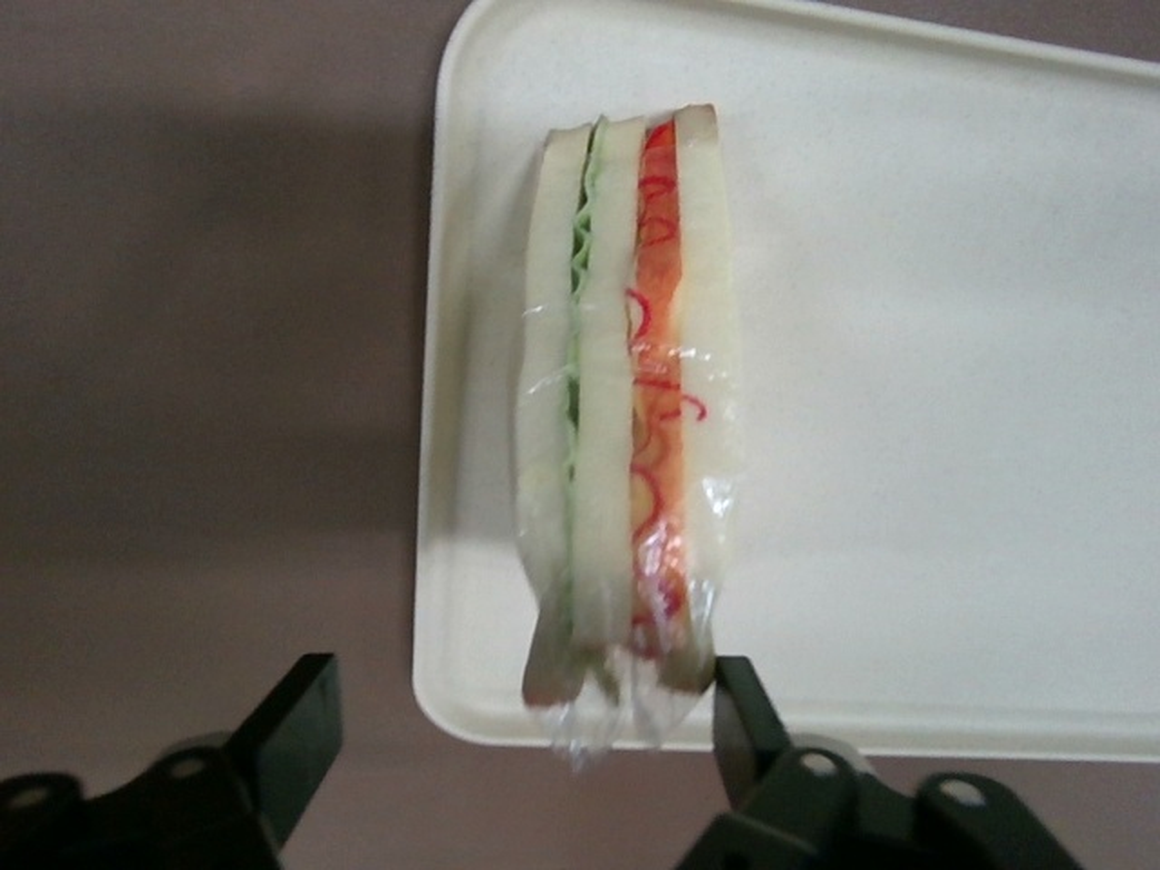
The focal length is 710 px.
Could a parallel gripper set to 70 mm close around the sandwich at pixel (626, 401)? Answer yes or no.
Yes
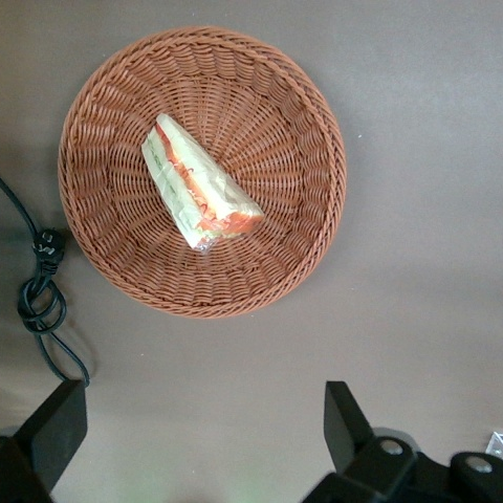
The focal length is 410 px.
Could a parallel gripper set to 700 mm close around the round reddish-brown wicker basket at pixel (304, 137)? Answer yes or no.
Yes
